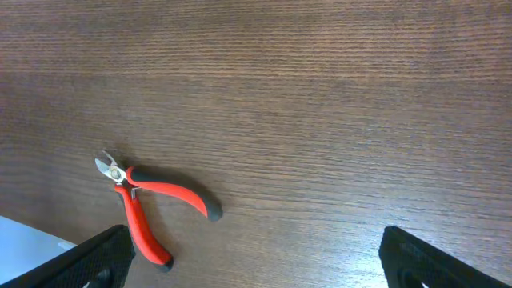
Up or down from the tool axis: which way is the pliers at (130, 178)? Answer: Move the gripper down.
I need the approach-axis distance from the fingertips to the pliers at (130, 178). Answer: 101 millimeters from the fingertips.
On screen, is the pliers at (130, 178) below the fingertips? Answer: No.
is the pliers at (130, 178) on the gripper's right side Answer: no
